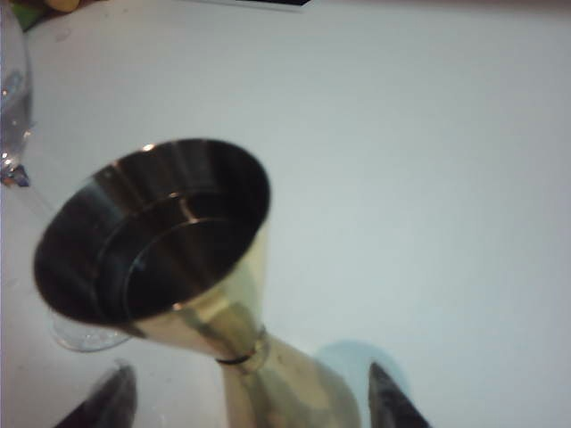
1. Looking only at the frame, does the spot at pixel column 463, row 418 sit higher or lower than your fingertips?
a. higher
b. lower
b
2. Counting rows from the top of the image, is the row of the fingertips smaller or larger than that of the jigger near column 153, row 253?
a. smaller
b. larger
b
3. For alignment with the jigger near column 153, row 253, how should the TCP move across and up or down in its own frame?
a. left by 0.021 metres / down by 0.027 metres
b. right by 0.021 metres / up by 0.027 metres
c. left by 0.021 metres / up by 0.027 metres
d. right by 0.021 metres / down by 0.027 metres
c
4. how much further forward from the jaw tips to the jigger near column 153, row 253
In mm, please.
9 millimetres.
